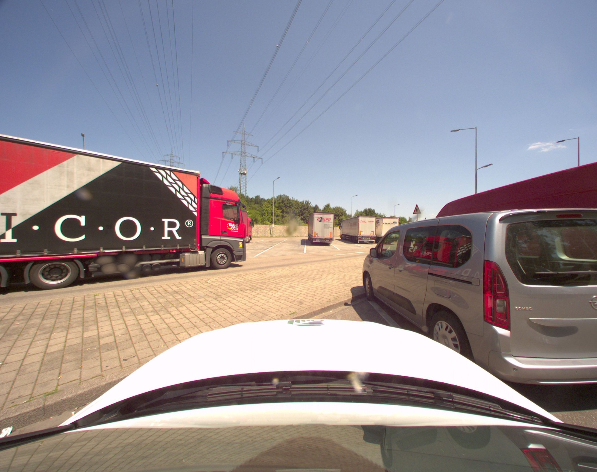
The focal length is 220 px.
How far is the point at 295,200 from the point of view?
58.9 metres

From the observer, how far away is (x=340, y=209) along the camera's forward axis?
235 ft

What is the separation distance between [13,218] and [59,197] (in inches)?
39.9

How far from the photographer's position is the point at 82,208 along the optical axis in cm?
662

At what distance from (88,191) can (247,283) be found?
5549 mm

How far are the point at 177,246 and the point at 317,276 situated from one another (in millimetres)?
5488

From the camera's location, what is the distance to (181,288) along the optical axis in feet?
18.8

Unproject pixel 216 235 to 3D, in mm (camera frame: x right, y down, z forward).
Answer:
(-3867, 55, 10069)

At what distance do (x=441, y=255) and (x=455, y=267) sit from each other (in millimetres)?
536

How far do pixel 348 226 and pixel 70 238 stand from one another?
1408 inches

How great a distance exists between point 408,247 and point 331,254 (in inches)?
546

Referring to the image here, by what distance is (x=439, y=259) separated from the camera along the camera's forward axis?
287 cm

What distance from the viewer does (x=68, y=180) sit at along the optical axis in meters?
6.43

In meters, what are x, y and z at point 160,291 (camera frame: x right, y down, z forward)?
(-3.47, 1.37, 5.47)

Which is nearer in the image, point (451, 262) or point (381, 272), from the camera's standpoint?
point (451, 262)

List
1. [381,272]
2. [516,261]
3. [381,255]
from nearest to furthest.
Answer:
1. [516,261]
2. [381,272]
3. [381,255]

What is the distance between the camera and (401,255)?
143 inches

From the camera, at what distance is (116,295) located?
5.19 metres

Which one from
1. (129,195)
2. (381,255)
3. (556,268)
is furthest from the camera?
(129,195)

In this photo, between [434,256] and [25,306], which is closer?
[434,256]

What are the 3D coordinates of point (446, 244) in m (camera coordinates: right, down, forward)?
(1.82, 0.12, 2.83)

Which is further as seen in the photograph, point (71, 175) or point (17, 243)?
point (71, 175)

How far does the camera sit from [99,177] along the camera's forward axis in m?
6.90
